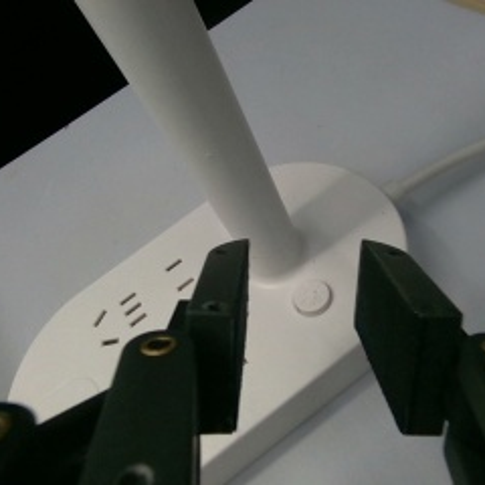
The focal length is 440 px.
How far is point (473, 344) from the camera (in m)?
0.068
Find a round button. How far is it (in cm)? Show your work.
Location: (312, 298)
Edges: (298, 310), (325, 283)
Span in the image = sqrt((325 - 298)**2 + (310 - 283)**2) = 38 px
Real span ~ 1.4 cm
Distance = focal length * real span / span in the image = 440 * 1.4 / 38 = 16.2 cm
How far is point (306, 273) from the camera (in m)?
0.169
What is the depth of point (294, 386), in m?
0.147
